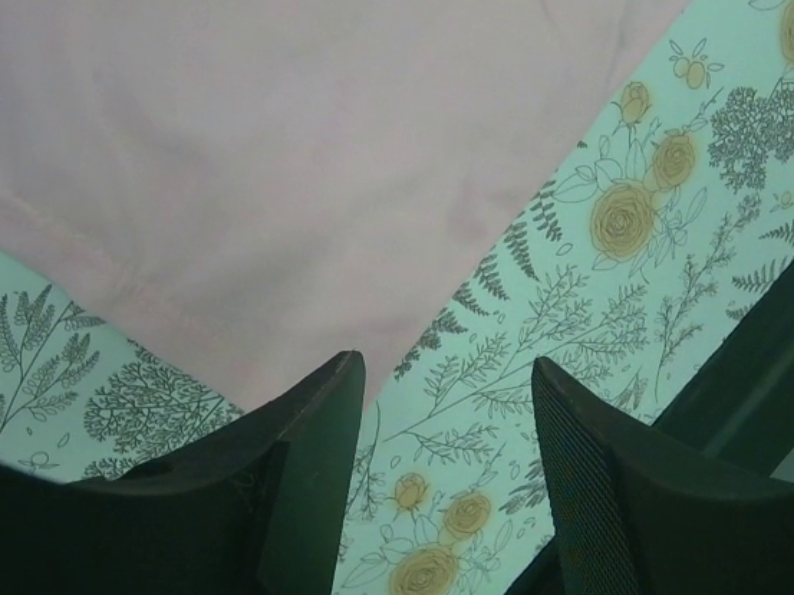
So is the pink cloth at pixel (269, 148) left of the fingers, or right of them? left
how far do the fingers have to go forward to get to the pink cloth
[inches] Leave out the unit. 3.9
